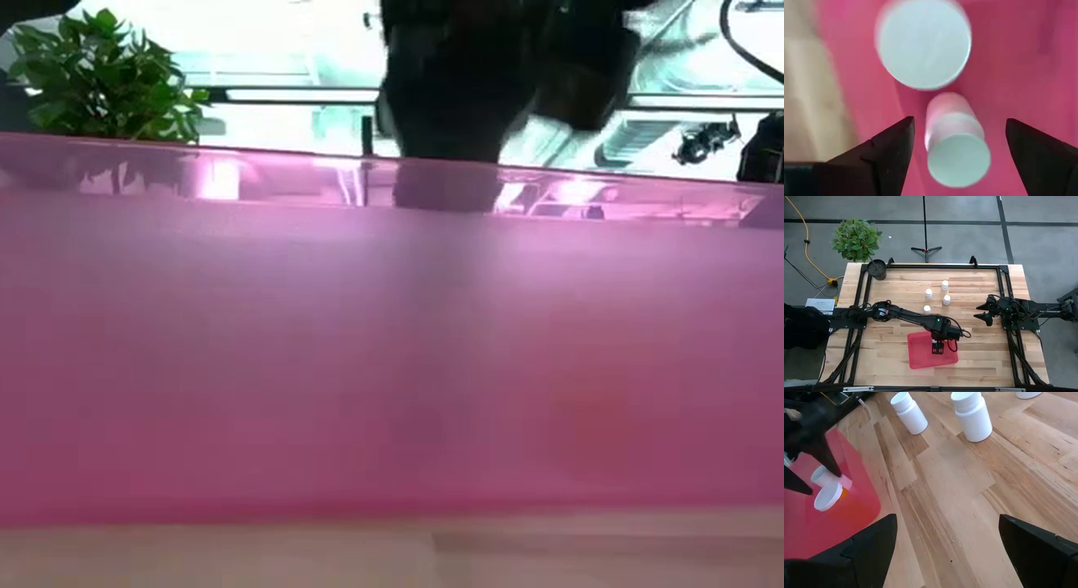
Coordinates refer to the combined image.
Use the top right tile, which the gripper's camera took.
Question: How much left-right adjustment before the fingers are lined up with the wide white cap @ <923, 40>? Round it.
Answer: 0.02 m to the left

